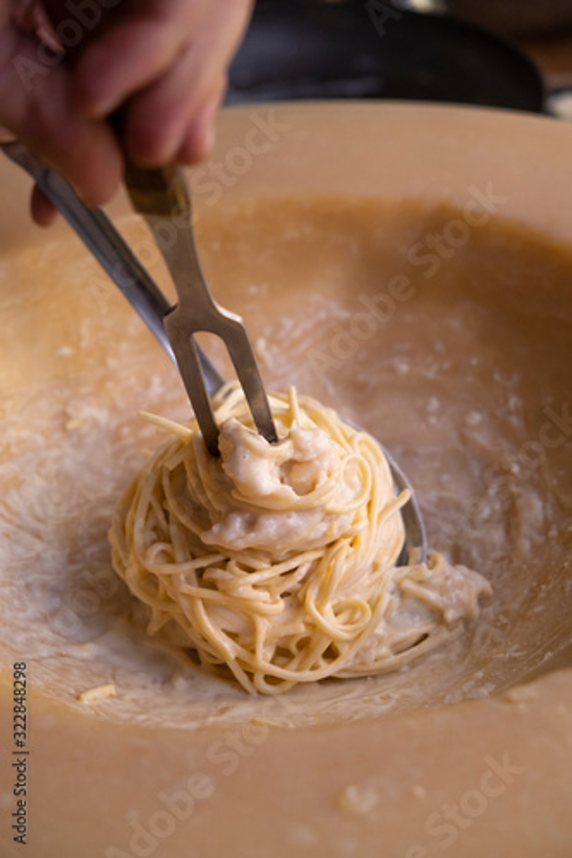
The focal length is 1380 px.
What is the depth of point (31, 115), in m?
0.431
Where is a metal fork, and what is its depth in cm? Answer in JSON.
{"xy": [194, 297], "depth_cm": 49.5}
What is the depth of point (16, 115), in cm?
43.5
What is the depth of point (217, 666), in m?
0.559
